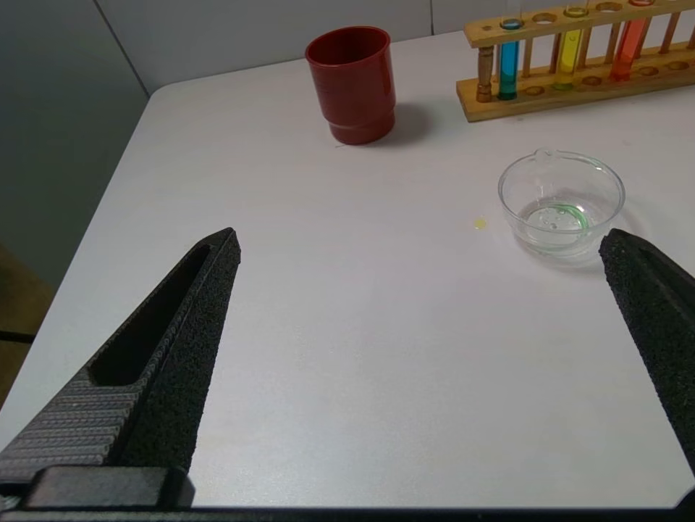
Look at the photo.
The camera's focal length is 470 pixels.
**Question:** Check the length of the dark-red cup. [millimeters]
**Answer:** 114 mm.

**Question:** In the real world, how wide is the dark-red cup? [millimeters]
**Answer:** 74 mm.

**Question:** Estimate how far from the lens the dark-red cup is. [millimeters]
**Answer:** 452 mm.

